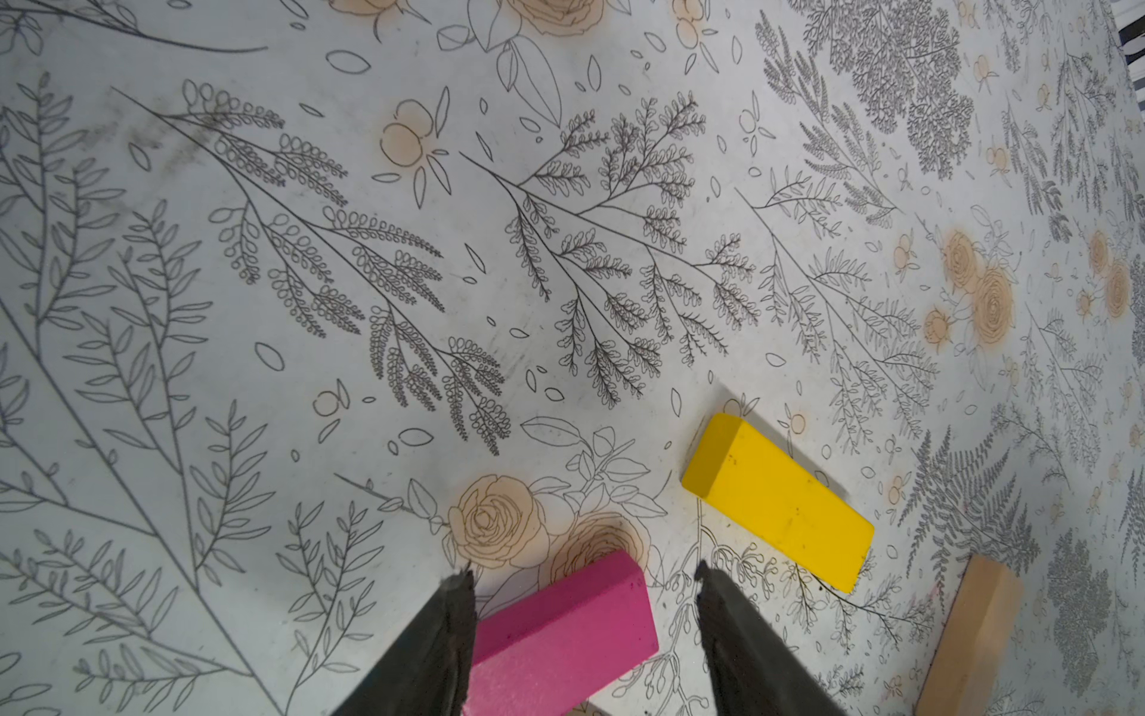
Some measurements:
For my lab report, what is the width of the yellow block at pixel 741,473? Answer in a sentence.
Width-wise, the yellow block at pixel 741,473 comes in at 2.9 centimetres.
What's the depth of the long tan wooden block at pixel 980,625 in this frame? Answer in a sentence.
The long tan wooden block at pixel 980,625 lies at roughly 20.9 centimetres from the camera.
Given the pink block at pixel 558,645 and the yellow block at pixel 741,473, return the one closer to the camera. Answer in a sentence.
Weighing the pink block at pixel 558,645 against the yellow block at pixel 741,473 for camera distance, the nearer is the pink block.
